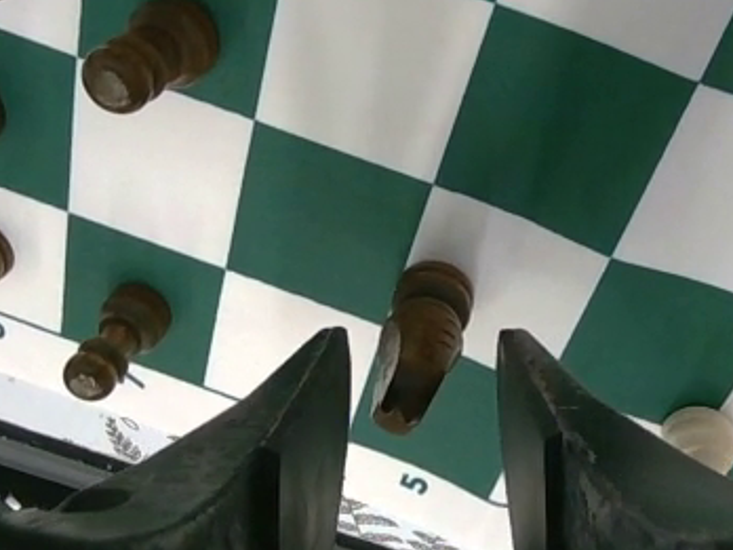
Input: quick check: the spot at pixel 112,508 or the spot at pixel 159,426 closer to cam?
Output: the spot at pixel 112,508
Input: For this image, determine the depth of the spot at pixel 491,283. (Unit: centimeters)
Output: 16.9 cm
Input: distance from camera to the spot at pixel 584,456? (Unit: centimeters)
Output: 8.7 cm
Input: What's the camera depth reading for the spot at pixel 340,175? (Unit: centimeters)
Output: 16.5 cm
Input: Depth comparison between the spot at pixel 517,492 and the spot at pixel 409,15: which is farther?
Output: the spot at pixel 409,15
